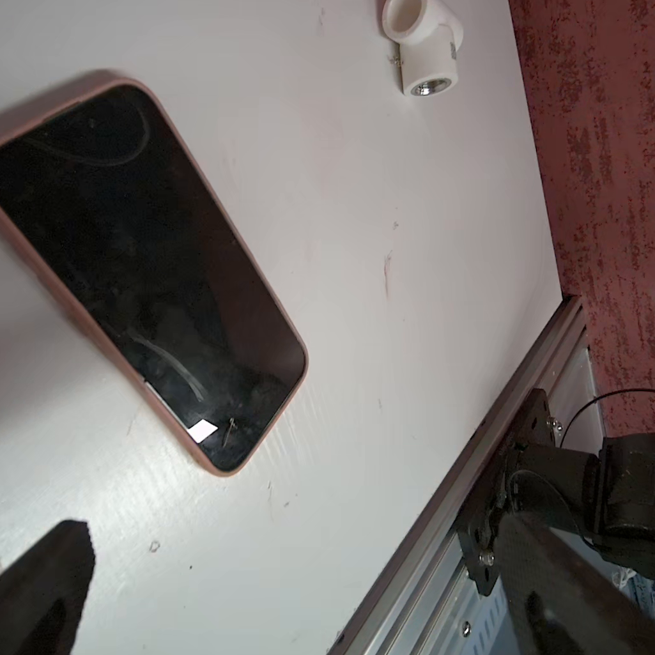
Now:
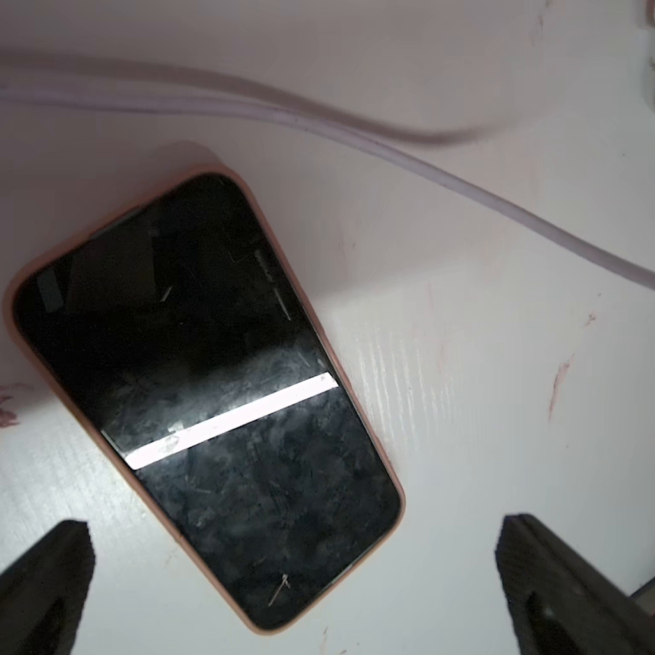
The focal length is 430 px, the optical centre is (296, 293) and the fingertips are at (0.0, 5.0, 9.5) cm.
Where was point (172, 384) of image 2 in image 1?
[120, 247]
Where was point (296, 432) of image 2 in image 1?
[221, 294]
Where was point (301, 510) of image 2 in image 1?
[235, 360]
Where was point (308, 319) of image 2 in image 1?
[216, 205]
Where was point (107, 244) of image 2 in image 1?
[55, 131]
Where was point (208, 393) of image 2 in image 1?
[149, 257]
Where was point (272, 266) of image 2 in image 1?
[184, 163]
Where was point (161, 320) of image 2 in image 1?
[105, 197]
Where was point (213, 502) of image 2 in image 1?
[166, 352]
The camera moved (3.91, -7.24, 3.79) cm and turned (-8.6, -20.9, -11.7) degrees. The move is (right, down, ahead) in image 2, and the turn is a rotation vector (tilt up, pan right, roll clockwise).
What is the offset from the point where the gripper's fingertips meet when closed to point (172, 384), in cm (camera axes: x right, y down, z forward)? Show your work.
Same point in image 1: (120, 247)
Lens distortion: small
With the camera's turn undone = (120, 247) rotated by (8.6, 20.9, 11.7) degrees = (301, 168)
Shift in y = 168 − 384 = -216 px
Pixels from centre = 168 − 293 = -125 px
Depth = (focal length × move down − pixels from centre × move ahead) / shift = (430 × (-7.24) − (-125) × 3.79) / (-216) = (-3113.2 − (-473.75)) / (-216) = -2639.45 / (-216) = 12.2 cm
Right of the camera ≈ -3.5 cm
Down from the camera ≈ 2.4 cm
Offset = (right, down, depth) − fingertips = (-3.5, 2.4, 12.2) − (0.0, 5.0, 9.5) = (-3.5, -2.6, 2.7) cm
Between the fingers? no
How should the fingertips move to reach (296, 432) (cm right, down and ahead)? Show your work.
Same point in image 1: (221, 294)
Lens distortion: small
With the camera's turn undone = (221, 294) rotated by (8.6, 20.9, 11.7) degrees = (387, 229)
Shift in y = 229 − 432 = -203 px
Pixels from centre = 229 − 293 = -64 px
Depth = (focal length × move down − pixels from centre × move ahead) / shift = (430 × (-7.24) − (-64) × 3.79) / (-203) = (-3113.2 − (-242.56)) / (-203) = -2870.64 / (-203) = 14.1 cm
Right of the camera ≈ 0.0 cm
Down from the camera ≈ 4.3 cm
Offset = (right, down, depth) − fingertips = (0.0, 4.3, 14.1) − (0.0, 5.0, 9.5) = (0.0, -0.7, 4.6) cm
Between the fingers? no
